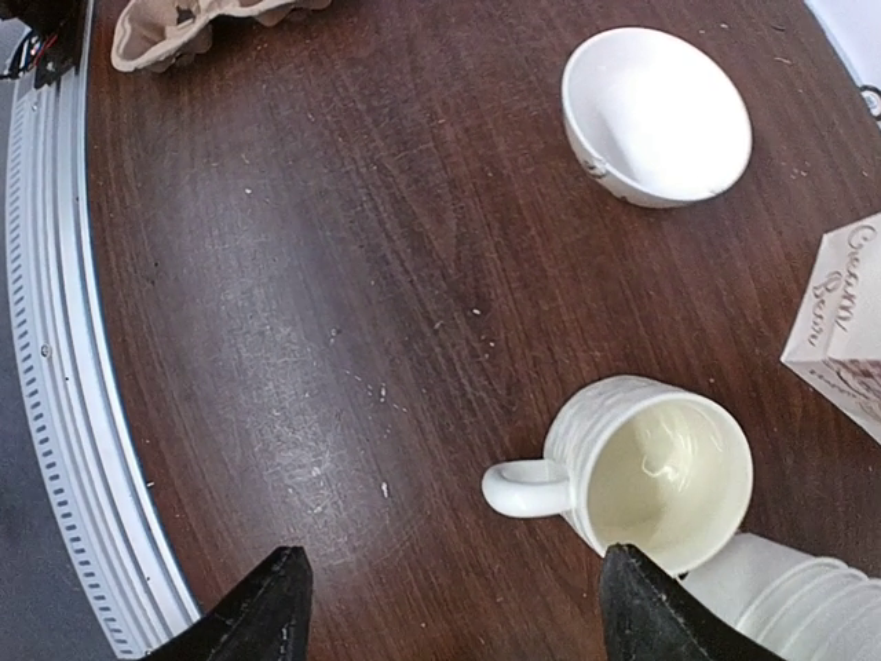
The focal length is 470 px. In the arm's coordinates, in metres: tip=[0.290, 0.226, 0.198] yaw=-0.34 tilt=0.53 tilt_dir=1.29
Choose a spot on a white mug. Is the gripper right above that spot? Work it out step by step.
White mug: pixel (647, 464)
Where the gripper would land: (465, 452)
Offset right in the picture ≈ 0.114 m
Offset up in the picture ≈ -0.014 m
Picture right, in the arm's axes = (cos(yaw), sin(yaw)) = (cos(-0.34), sin(-0.34)) = (0.943, -0.333)
Picture up, in the arm's axes = (-sin(yaw), cos(yaw)) = (0.333, 0.943)
Move = offset right · picture right + offset up · picture up = 0.114 · (0.943, -0.333) + (-0.014) · (0.333, 0.943) = (0.103, -0.051) m
Target = tip + move = (0.290, 0.226) + (0.103, -0.051) = (0.393, 0.175) m
Length of the move = √(0.103² + (-0.051)²) = 0.115 m
Lined up (within 0.02 m)? 0.115 ≥ 0.02, so no
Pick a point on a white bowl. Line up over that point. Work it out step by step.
White bowl: pixel (655, 117)
Where the gripper would land: (465, 452)
Offset right in the picture ≈ 0.135 m
Offset up in the picture ≈ 0.211 m
Picture right, in the arm's axes = (cos(yaw), sin(yaw)) = (cos(-0.34), sin(-0.34)) = (0.943, -0.333)
Picture up, in the arm's axes = (-sin(yaw), cos(yaw)) = (0.333, 0.943)
Move = offset right · picture right + offset up · picture up = 0.135 · (0.943, -0.333) + 0.211 · (0.333, 0.943) = (0.198, 0.154) m
Target = tip + move = (0.290, 0.226) + (0.198, 0.154) = (0.488, 0.380) m
Length of the move = √(0.198² + 0.154²) = 0.251 m
Lined up to begin with (within 0.02 m)? 0.251 ≥ 0.02, so no
